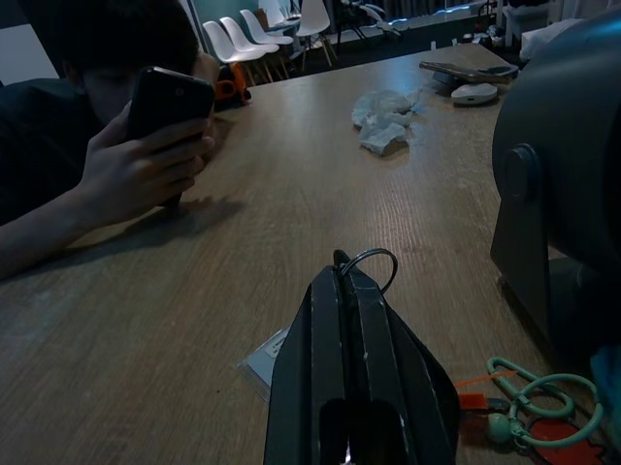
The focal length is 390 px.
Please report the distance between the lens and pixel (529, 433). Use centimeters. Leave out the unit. 16.9
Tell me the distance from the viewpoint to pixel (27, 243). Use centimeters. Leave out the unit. 41.0
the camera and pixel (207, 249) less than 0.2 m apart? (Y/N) N
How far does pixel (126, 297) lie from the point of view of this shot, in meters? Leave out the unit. 0.331
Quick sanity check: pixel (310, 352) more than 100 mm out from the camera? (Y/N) N
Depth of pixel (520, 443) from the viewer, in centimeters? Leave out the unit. 17.0
